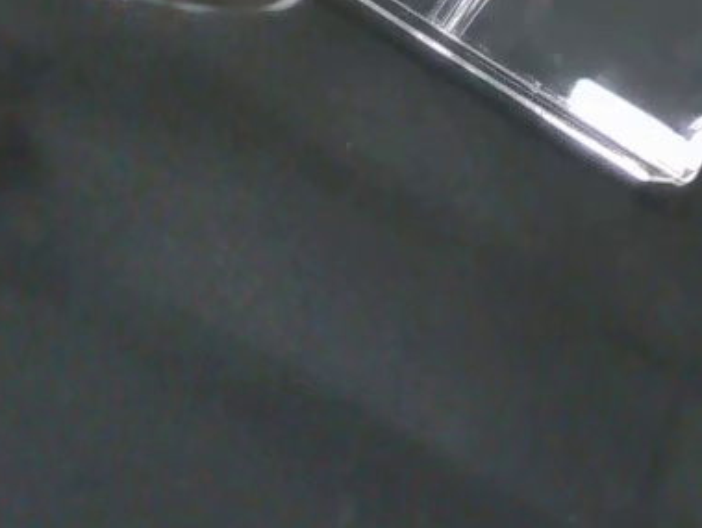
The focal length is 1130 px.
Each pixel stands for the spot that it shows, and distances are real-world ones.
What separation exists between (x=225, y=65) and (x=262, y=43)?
0.050 feet

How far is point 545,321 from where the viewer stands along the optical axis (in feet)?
1.19

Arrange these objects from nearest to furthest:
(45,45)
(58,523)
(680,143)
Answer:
1. (58,523)
2. (45,45)
3. (680,143)

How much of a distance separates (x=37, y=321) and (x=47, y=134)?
56mm

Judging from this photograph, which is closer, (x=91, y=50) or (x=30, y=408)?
(x=30, y=408)

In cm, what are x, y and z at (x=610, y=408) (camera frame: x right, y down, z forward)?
(8.3, 4.7, 36.0)

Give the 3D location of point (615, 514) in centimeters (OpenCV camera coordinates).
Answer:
(8.2, 7.8, 35.0)

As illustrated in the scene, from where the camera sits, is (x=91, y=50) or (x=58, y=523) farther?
(x=91, y=50)

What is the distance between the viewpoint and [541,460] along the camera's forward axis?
0.35 m

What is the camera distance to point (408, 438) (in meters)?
0.34

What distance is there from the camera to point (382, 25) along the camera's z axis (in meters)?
0.38

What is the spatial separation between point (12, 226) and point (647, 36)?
23.1 centimetres

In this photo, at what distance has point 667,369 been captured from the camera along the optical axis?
0.37 metres

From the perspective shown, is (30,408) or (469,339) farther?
(469,339)

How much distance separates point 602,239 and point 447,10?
96 mm

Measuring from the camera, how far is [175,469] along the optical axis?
1.049 feet

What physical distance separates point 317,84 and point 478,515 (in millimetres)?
145

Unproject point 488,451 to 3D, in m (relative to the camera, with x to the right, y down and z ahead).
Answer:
(0.042, 0.057, 0.345)

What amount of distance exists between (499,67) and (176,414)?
16.2cm

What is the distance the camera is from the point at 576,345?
1.194 feet

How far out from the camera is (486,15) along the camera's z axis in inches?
15.45

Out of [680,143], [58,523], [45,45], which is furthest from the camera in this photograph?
[680,143]

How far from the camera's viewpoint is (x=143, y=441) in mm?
320
